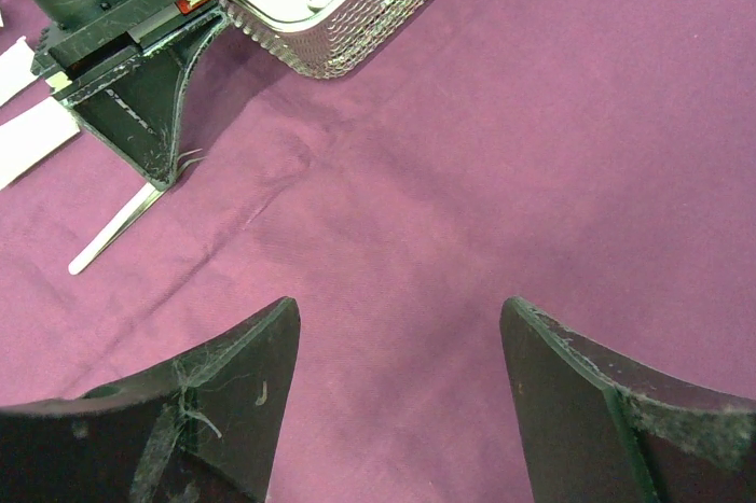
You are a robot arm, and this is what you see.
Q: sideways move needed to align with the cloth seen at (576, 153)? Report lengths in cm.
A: Right: 11.1 centimeters.
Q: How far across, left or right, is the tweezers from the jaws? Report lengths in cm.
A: Left: 17.4 centimeters.
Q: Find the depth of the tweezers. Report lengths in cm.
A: 31.8 centimeters.
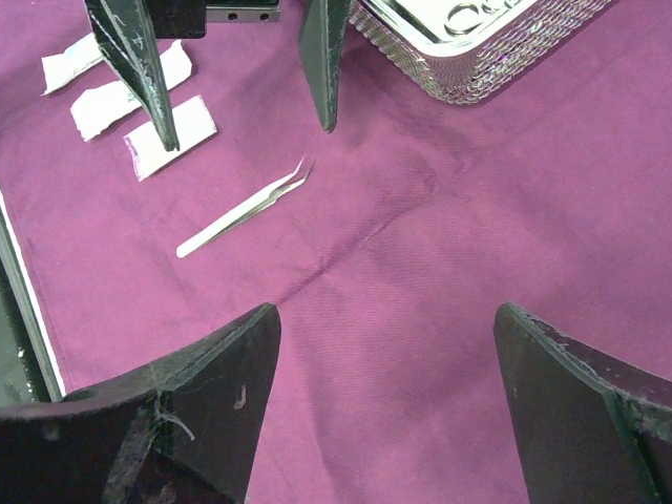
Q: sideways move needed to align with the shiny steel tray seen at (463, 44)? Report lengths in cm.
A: Right: 4.2 centimeters.
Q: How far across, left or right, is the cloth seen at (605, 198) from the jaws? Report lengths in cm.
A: Right: 13.1 centimeters.
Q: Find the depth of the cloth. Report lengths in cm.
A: 27.2 centimeters.
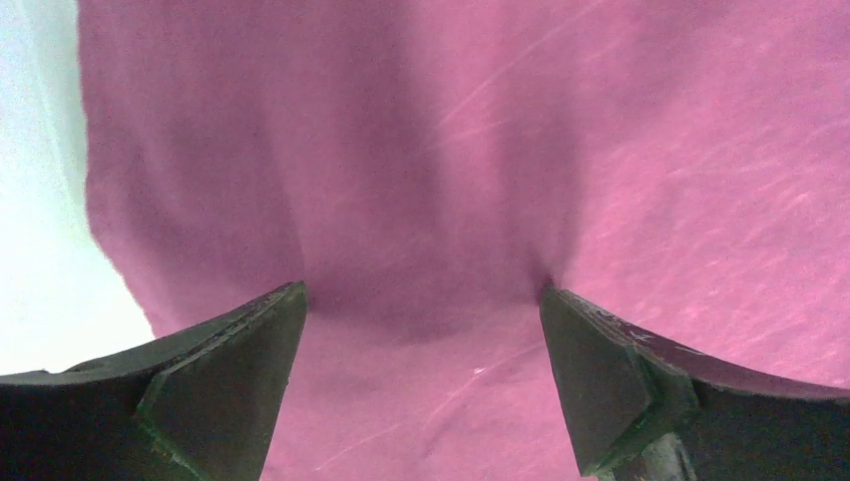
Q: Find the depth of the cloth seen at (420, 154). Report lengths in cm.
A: 13.9 centimeters.
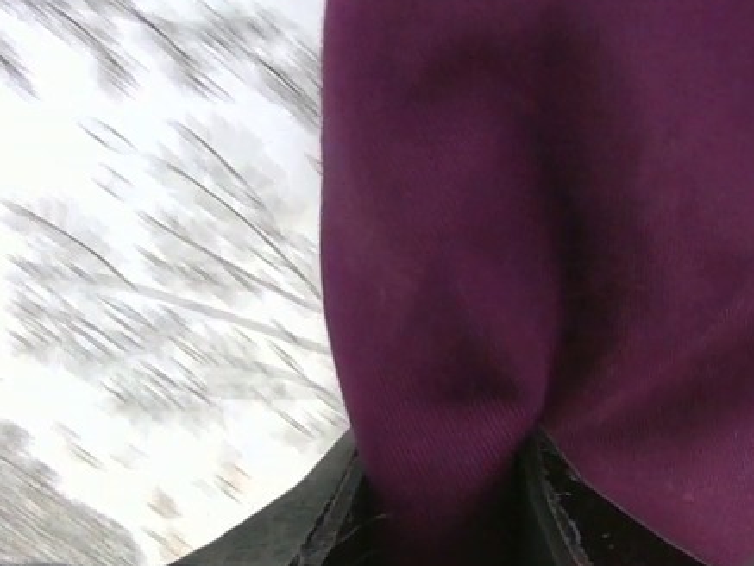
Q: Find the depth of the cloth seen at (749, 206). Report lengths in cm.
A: 16.6 centimeters.
